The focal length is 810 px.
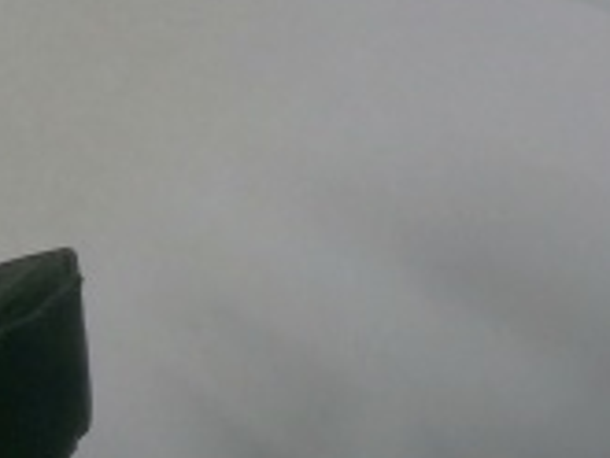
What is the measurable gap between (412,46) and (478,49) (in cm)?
1.7

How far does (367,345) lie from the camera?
156 mm

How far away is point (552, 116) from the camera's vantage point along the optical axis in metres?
0.18

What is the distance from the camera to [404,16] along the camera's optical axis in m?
0.20

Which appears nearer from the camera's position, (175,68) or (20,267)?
(20,267)

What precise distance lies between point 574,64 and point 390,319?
0.08 meters

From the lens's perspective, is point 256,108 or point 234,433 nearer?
point 234,433

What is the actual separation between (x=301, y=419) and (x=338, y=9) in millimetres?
112

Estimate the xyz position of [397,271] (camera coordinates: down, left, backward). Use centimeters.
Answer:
(0.9, -1.9, -16.3)

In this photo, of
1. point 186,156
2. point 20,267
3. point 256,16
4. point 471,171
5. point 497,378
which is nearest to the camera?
point 20,267

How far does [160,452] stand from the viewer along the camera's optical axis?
0.502ft

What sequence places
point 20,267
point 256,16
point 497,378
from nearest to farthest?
1. point 20,267
2. point 497,378
3. point 256,16

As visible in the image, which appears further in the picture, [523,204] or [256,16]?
[256,16]

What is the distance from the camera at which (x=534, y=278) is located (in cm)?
15.5

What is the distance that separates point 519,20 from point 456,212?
2.32 inches

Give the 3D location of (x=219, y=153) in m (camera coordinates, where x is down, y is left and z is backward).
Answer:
(-0.018, 0.019, -0.192)

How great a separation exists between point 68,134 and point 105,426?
0.08 metres

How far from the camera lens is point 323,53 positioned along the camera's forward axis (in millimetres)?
204

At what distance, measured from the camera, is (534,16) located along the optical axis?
7.66 inches

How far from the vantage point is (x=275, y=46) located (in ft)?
0.68

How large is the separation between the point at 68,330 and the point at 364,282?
0.284ft

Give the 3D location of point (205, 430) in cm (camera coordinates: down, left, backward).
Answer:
(3.8, 1.8, -15.3)

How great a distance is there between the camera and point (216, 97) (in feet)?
0.67
